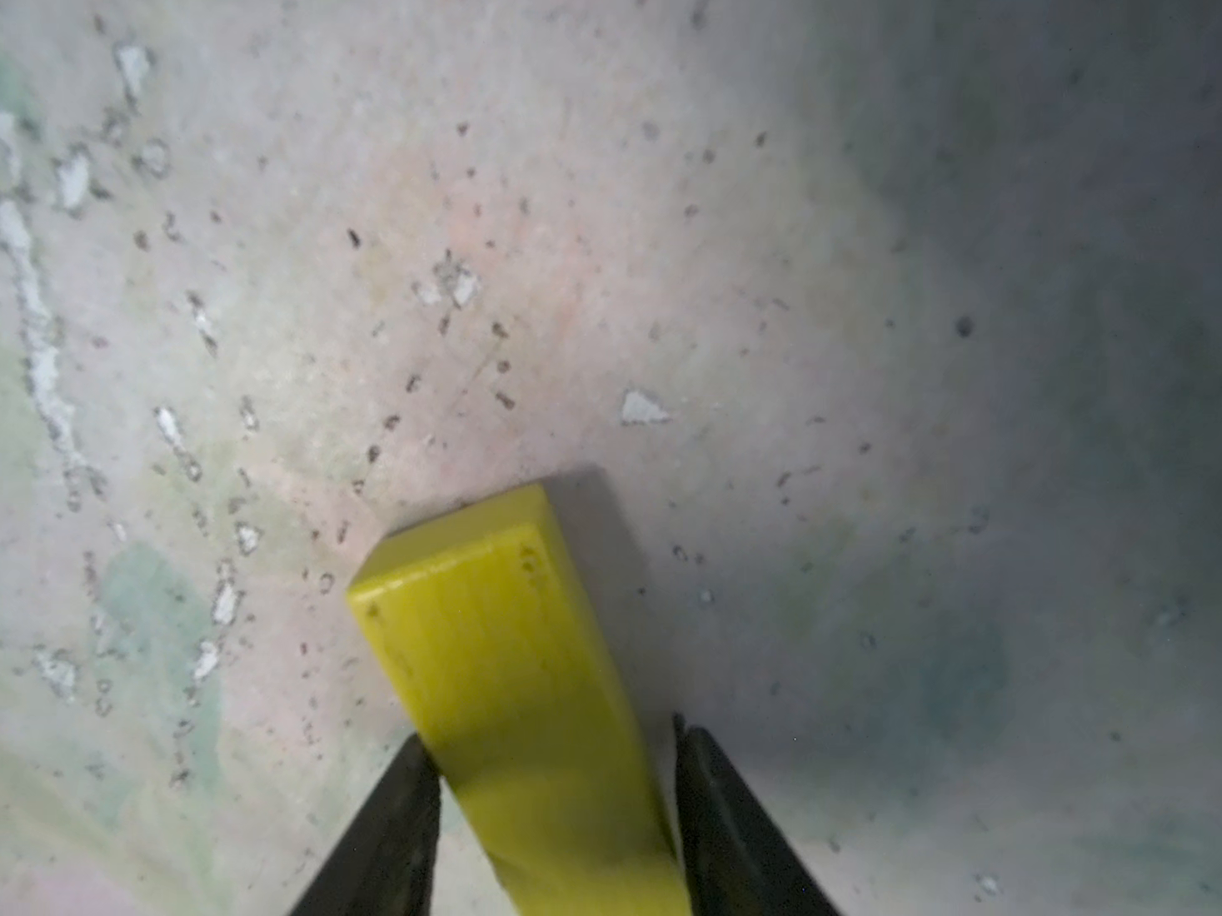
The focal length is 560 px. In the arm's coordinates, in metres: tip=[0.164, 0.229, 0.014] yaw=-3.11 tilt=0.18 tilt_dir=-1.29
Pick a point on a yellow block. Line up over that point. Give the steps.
Yellow block: pixel (481, 609)
Going straight down, the gripper lands at: (547, 755)
Gap right in the picture ~ -0.009 m
Gap up in the picture ~ 0.032 m
Picture right, in the arm's axes = (cos(yaw), sin(yaw)) = (cos(-3.11), sin(-3.11)) = (-1.000, -0.032)
Picture up, in the arm's axes = (-sin(yaw), cos(yaw)) = (0.032, -1.000)
Move = gap right * picture right + gap up * picture up = -0.009 * (-1.000, -0.032) + 0.032 * (0.032, -1.000) = (0.010, -0.032) m
Goal = tip + move = (0.164, 0.229) + (0.010, -0.032) = (0.174, 0.197) m
Length of the move = sqrt(0.010**2 + (-0.032)**2) = 0.034 m
Lined up before moving (within 0.02 m)? 0.034 >= 0.02, so no
